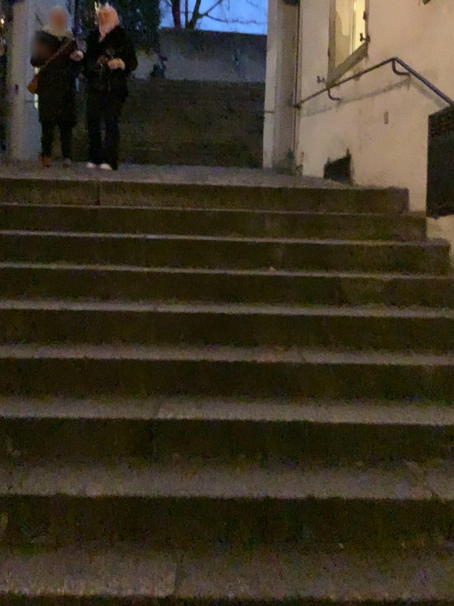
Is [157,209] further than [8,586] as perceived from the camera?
Yes

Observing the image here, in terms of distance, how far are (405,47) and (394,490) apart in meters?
3.13

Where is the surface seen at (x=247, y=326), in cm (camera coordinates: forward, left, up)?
(308, -10, -11)

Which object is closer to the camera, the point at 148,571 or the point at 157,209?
the point at 148,571

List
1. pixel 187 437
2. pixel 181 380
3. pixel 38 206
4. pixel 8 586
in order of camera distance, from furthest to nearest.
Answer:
pixel 38 206
pixel 181 380
pixel 187 437
pixel 8 586

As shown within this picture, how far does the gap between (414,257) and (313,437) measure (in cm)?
155

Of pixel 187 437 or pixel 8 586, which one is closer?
pixel 8 586

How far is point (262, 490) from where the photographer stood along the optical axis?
2.19 m

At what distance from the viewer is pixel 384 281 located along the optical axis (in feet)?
11.3

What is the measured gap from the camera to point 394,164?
4.38 meters

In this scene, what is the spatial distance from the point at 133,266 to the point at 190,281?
1.07 feet

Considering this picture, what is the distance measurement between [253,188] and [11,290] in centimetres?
172

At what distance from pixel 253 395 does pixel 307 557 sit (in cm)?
74

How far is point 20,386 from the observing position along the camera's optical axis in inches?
105

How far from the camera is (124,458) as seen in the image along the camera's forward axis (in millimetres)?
2353

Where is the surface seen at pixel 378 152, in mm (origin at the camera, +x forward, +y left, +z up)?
(4649, -1116, 1103)

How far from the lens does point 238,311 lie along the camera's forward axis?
3.16 m

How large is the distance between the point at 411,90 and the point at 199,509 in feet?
10.1

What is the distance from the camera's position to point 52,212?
3858 millimetres

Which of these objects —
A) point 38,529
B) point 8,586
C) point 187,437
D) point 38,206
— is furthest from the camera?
point 38,206

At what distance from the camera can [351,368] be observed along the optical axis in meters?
2.82

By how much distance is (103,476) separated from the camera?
7.37 feet

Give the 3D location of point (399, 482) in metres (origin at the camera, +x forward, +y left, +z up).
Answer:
(2.30, -0.61, -0.63)
